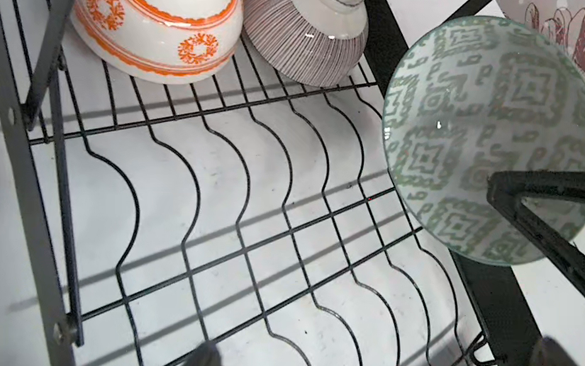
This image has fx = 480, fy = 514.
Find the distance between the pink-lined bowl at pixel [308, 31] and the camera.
35 centimetres
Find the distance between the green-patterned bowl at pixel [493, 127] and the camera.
24 centimetres
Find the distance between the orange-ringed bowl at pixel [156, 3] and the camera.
29 centimetres
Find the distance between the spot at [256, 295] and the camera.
33 centimetres
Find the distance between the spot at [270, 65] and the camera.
39 centimetres
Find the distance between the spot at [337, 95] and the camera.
41 centimetres
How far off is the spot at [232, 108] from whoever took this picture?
35 centimetres
